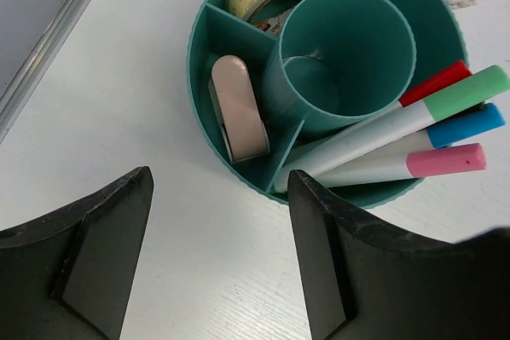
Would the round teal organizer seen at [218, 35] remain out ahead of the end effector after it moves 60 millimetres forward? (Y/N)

Y

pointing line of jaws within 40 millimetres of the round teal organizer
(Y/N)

Y

